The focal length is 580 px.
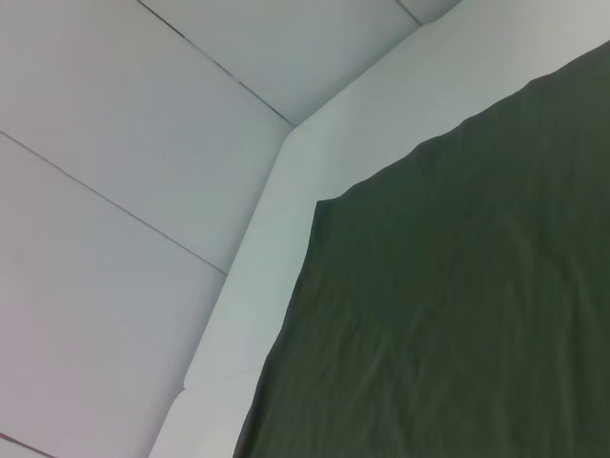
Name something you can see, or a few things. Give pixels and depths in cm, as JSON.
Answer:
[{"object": "shirt", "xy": [457, 315], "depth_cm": 48.9}]

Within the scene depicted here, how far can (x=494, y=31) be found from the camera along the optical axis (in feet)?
2.418

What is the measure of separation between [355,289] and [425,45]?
0.454 metres

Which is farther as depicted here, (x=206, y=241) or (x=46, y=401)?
(x=206, y=241)

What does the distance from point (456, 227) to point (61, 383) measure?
23.88 inches

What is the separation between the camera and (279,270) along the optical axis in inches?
33.46

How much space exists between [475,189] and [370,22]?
524 mm

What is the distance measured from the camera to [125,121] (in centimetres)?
100.5

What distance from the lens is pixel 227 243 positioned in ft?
3.461

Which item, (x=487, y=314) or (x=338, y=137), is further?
(x=338, y=137)

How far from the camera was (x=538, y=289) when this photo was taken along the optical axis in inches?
17.19

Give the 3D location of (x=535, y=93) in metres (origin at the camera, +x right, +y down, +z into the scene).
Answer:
(0.225, -0.139, 0.586)

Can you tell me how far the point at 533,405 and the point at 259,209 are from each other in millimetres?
769

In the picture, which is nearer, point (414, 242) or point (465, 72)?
point (414, 242)

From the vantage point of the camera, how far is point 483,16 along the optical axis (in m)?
0.790

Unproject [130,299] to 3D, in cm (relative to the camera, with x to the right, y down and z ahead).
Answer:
(-28.7, 10.7, 92.3)

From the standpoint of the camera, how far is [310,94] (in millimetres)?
1147

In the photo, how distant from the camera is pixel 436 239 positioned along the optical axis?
578 mm
